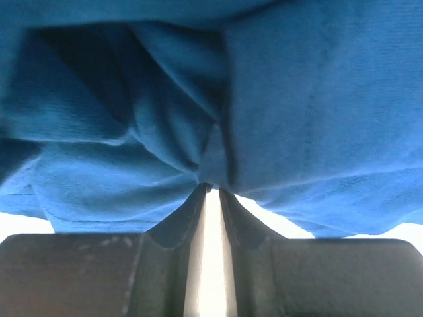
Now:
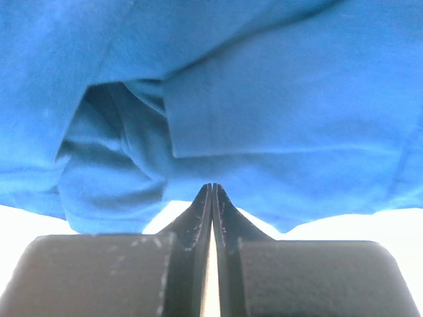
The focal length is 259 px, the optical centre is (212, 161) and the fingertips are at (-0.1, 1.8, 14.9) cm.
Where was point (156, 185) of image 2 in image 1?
[178, 180]
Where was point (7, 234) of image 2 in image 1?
out of view
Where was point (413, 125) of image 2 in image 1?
out of view
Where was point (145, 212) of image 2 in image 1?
[154, 212]
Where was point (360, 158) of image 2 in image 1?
out of view
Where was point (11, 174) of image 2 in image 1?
out of view
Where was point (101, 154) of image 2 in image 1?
[94, 147]
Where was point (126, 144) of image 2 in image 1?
[136, 132]
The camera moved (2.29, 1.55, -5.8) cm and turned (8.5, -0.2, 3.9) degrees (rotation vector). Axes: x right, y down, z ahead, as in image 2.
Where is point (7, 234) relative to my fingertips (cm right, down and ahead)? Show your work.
In image 1: out of view, so can't triangulate
Depth by eye ≈ 22.0 cm
Right of the camera ≈ -17.6 cm
Down from the camera ≈ 6.2 cm
Offset = (right, down, depth) - fingertips = (-17.6, 6.2, 22.0) - (-0.1, 1.8, 14.9) = (-17.5, 4.4, 7.1) cm
Would closing now pinch that exact spot? no
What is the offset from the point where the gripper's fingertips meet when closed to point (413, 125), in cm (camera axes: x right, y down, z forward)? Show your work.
In image 1: out of view, so can't triangulate
Depth by eye ≈ 17.1 cm
Right of the camera ≈ 13.5 cm
Down from the camera ≈ -2.5 cm
Offset = (right, down, depth) - fingertips = (13.5, -2.5, 17.1) - (-0.1, 1.8, 14.9) = (13.6, -4.3, 2.2) cm
Would closing now pinch that exact spot? no
